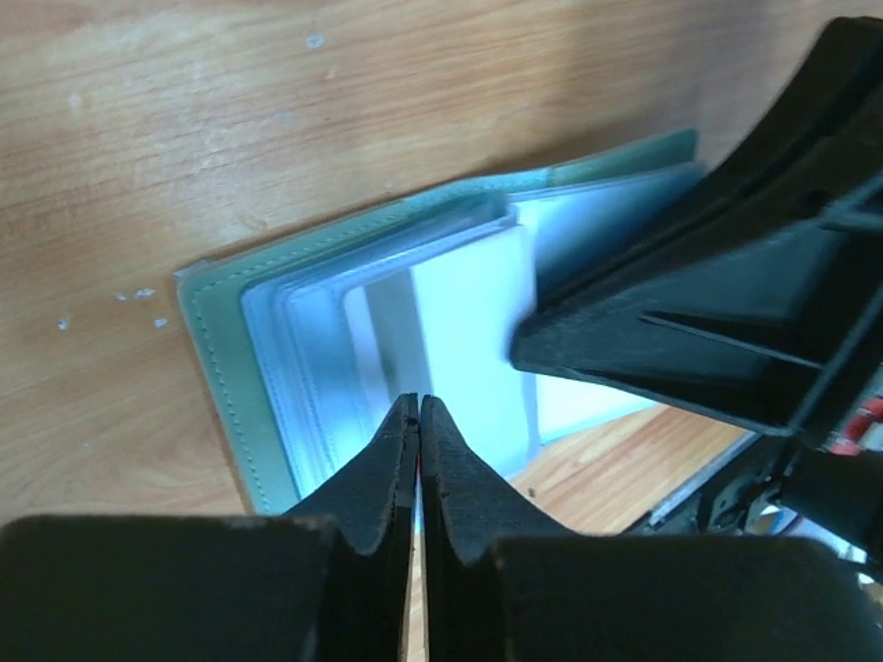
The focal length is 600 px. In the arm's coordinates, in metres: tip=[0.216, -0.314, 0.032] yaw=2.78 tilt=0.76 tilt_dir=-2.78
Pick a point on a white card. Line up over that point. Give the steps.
White card: at (457, 326)
Where the gripper would land: (393, 389)
Error right in the image ≈ 0.018 m
Error up in the image ≈ 0.015 m
Image right, in the arm's axes = (cos(yaw), sin(yaw)) = (cos(2.78), sin(2.78)) = (-0.935, 0.354)
Image up, in the arm's axes = (-sin(yaw), cos(yaw)) = (-0.354, -0.935)
Move = error right · image right + error up · image up = 0.018 · (-0.935, 0.354) + 0.015 · (-0.354, -0.935) = (-0.022, -0.008) m
Target = tip + move = (0.216, -0.314) + (-0.022, -0.008) = (0.194, -0.322) m
Length of the move = √((-0.022)² + (-0.008)²) = 0.023 m
Lined up before moving (within 0.02 m)? 0.023 ≥ 0.02, so no
